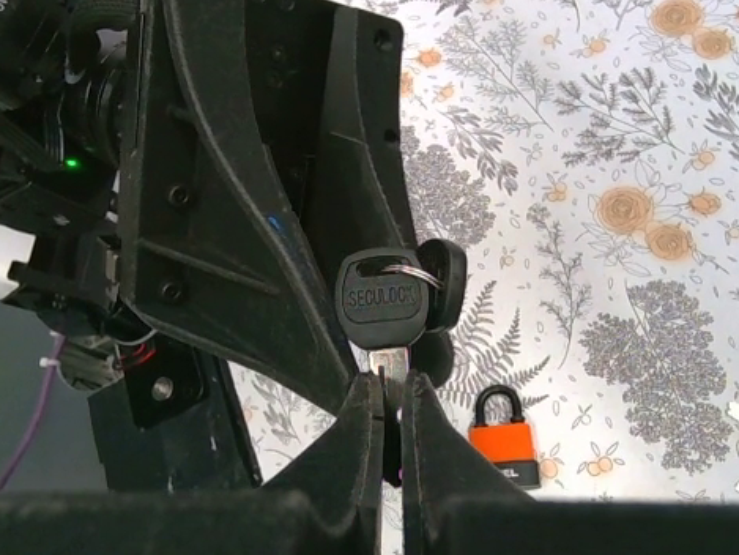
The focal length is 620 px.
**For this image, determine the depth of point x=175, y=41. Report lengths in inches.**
6.4 inches.

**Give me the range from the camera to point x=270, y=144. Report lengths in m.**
0.198 meters.

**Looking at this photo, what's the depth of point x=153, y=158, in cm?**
17.6 centimeters.

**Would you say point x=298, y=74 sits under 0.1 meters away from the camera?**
No.

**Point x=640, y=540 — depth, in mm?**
32 millimeters.

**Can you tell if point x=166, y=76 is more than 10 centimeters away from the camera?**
Yes.

